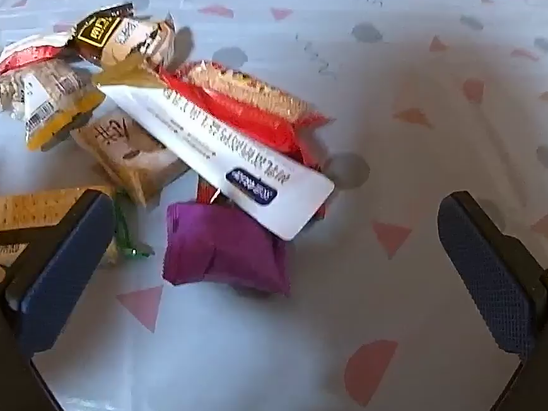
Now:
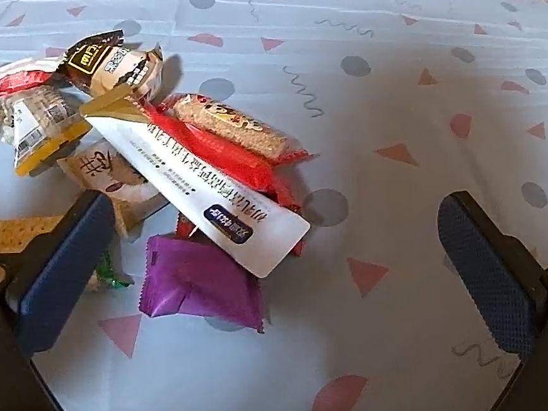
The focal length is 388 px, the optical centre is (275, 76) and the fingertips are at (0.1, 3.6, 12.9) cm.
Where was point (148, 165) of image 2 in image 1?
[166, 131]
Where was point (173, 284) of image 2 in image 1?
[196, 250]
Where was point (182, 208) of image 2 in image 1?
[203, 173]
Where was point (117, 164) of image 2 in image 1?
[133, 131]
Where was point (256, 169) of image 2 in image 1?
[277, 131]
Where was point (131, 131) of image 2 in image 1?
[147, 98]
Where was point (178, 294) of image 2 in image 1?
[202, 260]
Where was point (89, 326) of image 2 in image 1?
[107, 301]
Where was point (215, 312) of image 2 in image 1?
[242, 277]
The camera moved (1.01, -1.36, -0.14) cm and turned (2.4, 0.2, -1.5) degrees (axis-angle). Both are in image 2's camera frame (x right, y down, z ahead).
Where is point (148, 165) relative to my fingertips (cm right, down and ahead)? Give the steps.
In image 1: (166, 131)
Lens distortion: too large to triangulate
Depth: about 22.0 cm
Right of the camera: about -7.6 cm
Down from the camera: about 5.3 cm
From the fingertips = (right, down, depth) - fingertips = (-7.6, 5.3, 22.0) - (0.1, 3.6, 12.9) = (-7.7, 1.7, 9.1) cm
Would the fingertips close on that exact spot? no
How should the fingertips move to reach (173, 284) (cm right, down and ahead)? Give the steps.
In image 1: (196, 250)
Lens distortion: too large to triangulate
Depth: about 16.9 cm
Right of the camera: about -5.1 cm
Down from the camera: about 10.4 cm
From the fingertips = (right, down, depth) - fingertips = (-5.1, 10.4, 16.9) - (0.1, 3.6, 12.9) = (-5.2, 6.8, 4.0) cm
Would the fingertips close on that exact spot? no
